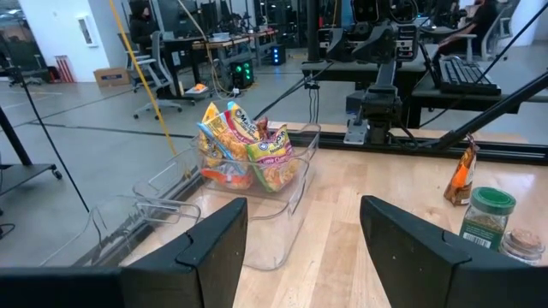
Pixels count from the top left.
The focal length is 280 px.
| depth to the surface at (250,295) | 36.2 cm |
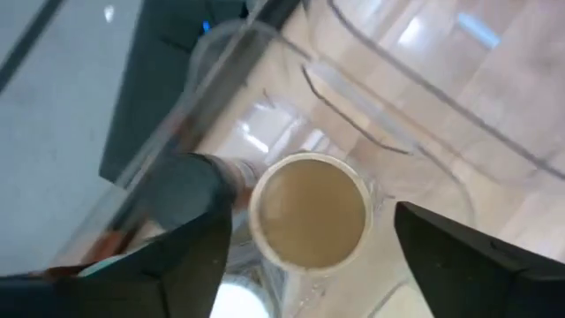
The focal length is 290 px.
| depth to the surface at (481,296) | 6.6 cm |
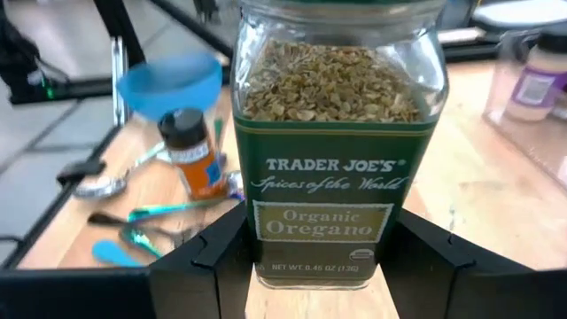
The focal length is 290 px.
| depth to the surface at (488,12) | 151.7 cm |
